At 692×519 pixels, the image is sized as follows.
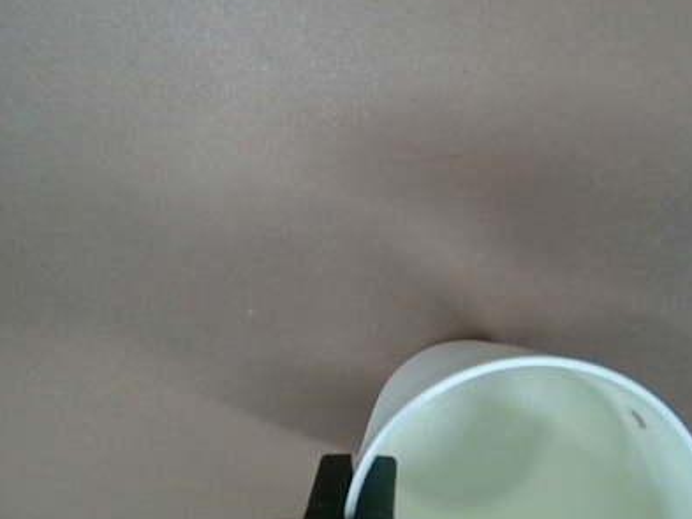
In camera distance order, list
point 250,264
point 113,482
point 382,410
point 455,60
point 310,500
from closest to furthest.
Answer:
point 310,500 → point 382,410 → point 455,60 → point 250,264 → point 113,482

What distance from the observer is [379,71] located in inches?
8.12

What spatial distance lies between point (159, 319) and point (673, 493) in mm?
163

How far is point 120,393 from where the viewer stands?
239 millimetres

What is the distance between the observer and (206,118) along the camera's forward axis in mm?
216

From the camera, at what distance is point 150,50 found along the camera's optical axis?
0.704 ft

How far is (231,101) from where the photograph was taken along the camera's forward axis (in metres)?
0.214

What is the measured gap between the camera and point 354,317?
0.731 feet

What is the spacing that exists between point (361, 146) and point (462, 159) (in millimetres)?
31

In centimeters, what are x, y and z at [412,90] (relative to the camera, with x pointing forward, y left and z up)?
(20.6, -2.0, 5.1)

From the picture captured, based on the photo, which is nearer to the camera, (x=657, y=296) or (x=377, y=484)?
(x=377, y=484)

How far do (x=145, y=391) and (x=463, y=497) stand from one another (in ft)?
0.370

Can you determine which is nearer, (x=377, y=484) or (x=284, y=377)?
(x=377, y=484)

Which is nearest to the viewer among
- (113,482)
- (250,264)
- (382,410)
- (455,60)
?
(382,410)

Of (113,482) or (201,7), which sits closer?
(201,7)

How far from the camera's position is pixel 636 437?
0.574 ft

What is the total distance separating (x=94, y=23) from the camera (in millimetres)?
215

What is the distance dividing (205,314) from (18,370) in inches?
2.78

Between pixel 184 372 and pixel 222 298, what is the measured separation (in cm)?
3.0

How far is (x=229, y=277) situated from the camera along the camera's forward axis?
8.88 inches

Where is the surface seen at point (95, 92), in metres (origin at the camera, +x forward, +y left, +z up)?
(0.220, 0.078, 0.052)

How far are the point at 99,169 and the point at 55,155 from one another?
1.5 centimetres

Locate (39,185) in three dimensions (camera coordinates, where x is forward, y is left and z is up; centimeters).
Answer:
(22.8, 9.9, 2.4)
